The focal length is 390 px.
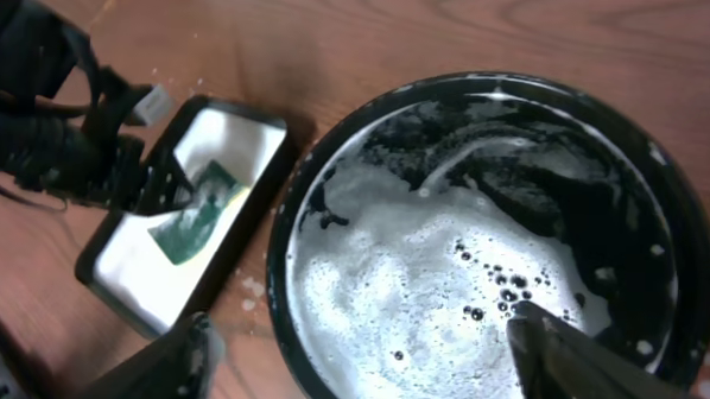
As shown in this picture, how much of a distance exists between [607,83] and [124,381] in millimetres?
438

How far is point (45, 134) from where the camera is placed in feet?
0.93

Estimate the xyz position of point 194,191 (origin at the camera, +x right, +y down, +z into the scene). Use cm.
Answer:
(-16.9, -0.8, 40.4)

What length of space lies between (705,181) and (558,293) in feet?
0.49

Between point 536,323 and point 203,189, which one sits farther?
point 203,189

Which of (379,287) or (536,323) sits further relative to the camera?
(379,287)

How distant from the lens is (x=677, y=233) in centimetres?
28.7

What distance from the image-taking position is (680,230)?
0.937 feet

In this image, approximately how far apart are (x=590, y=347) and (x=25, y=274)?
68.2 cm

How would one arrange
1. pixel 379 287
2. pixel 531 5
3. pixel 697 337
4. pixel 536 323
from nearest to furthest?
pixel 536 323 → pixel 697 337 → pixel 379 287 → pixel 531 5

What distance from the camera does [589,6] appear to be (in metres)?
0.41

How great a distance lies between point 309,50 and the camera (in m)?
0.53

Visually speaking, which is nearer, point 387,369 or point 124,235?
point 387,369

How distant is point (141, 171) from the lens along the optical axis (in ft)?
1.12

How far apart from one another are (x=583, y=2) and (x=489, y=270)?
0.32 meters

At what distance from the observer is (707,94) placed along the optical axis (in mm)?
335

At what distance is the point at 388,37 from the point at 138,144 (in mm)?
321

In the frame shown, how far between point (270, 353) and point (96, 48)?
713 millimetres

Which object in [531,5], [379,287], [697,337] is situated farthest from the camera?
[531,5]

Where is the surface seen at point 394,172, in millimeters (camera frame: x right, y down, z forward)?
(41, -28, 399)

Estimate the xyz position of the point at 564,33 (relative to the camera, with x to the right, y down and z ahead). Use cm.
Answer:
(22.3, -17.6, 40.7)

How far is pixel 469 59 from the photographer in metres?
0.43

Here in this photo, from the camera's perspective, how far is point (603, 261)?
0.991 feet
